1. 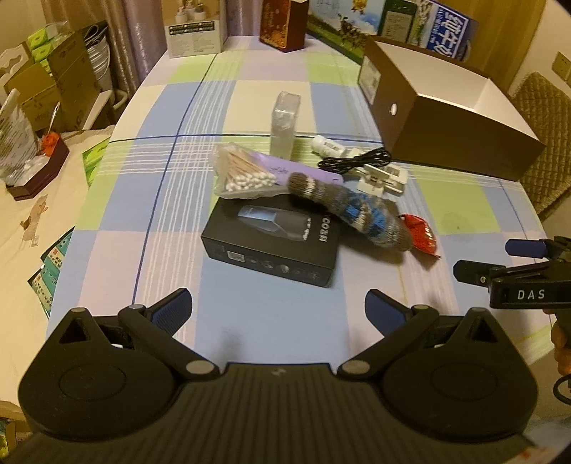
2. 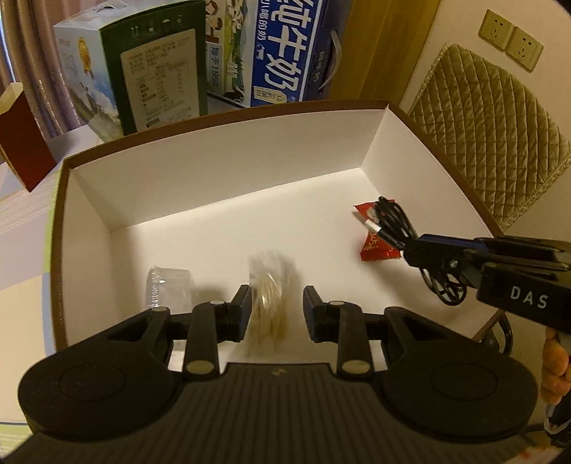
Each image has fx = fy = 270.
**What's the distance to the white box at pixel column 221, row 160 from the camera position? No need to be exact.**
247 mm

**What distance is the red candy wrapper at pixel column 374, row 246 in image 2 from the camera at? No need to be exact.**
279 mm

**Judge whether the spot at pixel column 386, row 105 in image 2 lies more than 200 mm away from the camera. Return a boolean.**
true

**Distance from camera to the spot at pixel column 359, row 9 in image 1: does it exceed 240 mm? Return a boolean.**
true

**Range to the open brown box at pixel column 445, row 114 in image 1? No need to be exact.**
288 mm

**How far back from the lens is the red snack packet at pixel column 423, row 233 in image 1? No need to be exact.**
270 mm

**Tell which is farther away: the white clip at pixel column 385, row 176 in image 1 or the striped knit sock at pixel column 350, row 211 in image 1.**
the white clip

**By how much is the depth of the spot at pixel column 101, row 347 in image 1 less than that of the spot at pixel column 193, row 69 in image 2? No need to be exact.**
209 mm

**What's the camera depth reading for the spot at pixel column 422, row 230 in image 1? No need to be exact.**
272 mm

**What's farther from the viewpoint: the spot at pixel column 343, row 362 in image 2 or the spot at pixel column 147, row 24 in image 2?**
the spot at pixel column 147, row 24 in image 2

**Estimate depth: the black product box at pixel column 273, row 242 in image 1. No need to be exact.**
241 mm

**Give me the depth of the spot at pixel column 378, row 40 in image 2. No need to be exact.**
487 mm

